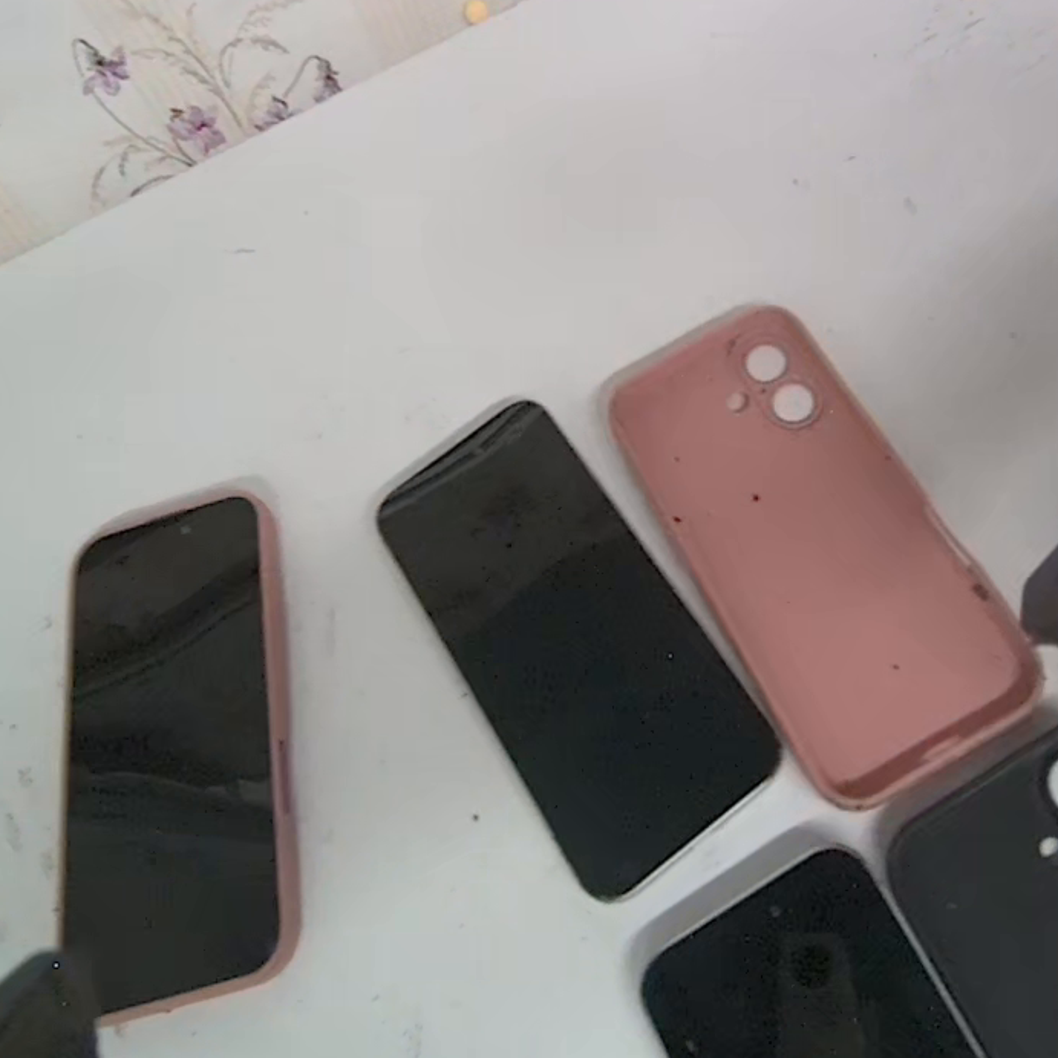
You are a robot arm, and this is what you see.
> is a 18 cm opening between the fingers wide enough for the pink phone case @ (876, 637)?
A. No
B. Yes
B. Yes
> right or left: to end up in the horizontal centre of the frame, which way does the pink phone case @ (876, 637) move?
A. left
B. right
A. left
